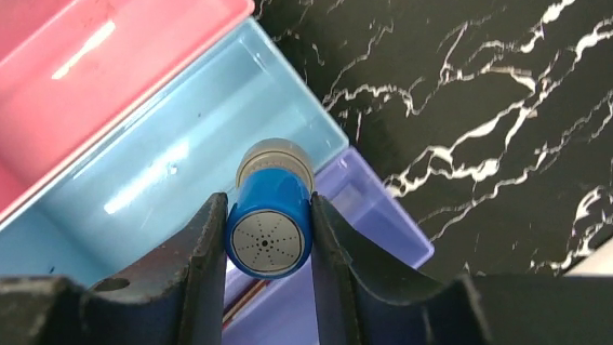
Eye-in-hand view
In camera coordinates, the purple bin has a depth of 24.5 centimeters.
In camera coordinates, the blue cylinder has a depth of 12.6 centimeters.
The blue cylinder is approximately 2.4 centimeters in width.
